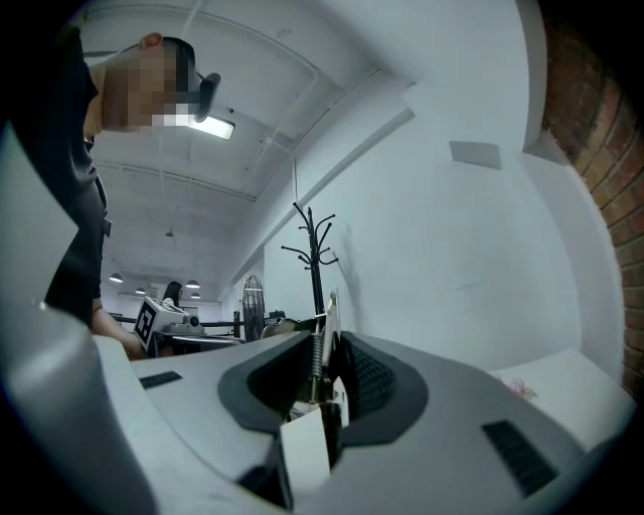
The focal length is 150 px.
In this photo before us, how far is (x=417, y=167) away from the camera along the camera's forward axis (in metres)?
0.674

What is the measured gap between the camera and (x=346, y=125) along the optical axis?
1.072 meters

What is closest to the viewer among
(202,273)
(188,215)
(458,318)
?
(458,318)

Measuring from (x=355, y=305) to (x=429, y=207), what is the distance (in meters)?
0.649

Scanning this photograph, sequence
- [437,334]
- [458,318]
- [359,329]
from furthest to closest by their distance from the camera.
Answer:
[359,329], [437,334], [458,318]

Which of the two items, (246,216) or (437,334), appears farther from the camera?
(246,216)

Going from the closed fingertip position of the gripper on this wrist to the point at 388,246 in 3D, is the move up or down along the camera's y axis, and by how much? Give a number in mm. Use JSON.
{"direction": "up", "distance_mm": 104}

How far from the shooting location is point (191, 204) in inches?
102.21

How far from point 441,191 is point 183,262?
6.891 m

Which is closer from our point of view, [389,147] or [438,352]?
[438,352]

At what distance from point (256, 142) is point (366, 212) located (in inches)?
83.50

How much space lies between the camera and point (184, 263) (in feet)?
14.750

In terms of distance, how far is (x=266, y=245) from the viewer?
6.919 ft

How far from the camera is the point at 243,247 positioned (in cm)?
298.9

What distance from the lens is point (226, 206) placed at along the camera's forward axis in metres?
2.938

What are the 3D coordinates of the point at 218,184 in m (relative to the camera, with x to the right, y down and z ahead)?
(-1.971, -1.359, 2.369)

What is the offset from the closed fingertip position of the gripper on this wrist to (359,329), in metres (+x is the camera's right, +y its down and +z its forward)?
(0.213, 0.363, 0.700)

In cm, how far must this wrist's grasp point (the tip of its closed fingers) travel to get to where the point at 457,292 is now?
66.7

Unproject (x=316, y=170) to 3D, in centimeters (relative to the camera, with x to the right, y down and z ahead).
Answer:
(-6.7, -80.2, 130.0)

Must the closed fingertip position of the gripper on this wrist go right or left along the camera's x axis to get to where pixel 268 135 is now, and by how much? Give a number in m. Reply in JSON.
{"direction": "left", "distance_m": 0.788}

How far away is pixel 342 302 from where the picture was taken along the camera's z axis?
930 millimetres

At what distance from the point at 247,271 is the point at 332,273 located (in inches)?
107.96

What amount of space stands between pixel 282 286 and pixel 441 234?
1.426 metres

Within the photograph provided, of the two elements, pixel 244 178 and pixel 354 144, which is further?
pixel 244 178

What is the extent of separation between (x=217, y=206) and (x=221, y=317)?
4.546m

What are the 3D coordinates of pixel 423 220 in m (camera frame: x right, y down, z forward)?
(0.472, -0.171, 0.636)

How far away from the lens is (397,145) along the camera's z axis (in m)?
0.772
